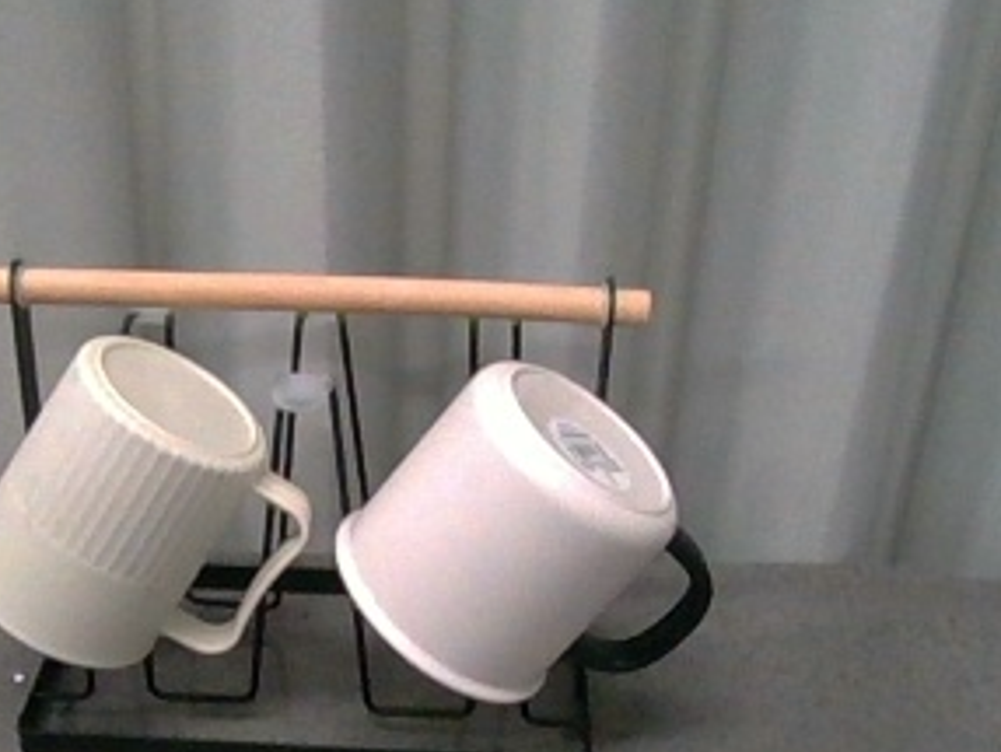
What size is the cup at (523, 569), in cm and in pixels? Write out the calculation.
Physical size ~ 11.2 cm
Edge pixels: (430, 676), (638, 440)
Size in pixels = sqrt((638 - 430)**2 + (676 - 440)**2) = 315 px
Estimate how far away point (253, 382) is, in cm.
55.6
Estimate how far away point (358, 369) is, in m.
0.570
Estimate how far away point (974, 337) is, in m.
0.669
